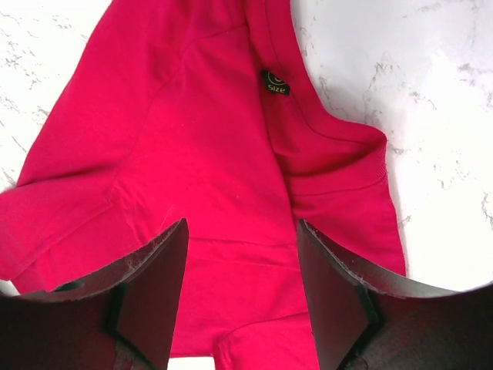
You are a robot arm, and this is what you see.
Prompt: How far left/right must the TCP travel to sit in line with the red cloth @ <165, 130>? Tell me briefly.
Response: 6.0 cm left, approximately.

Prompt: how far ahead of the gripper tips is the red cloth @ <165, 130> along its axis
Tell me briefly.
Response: 10.4 cm along the approach axis.

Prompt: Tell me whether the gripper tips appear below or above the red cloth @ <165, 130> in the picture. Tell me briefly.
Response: In the picture, the gripper tips are below the red cloth @ <165, 130>.

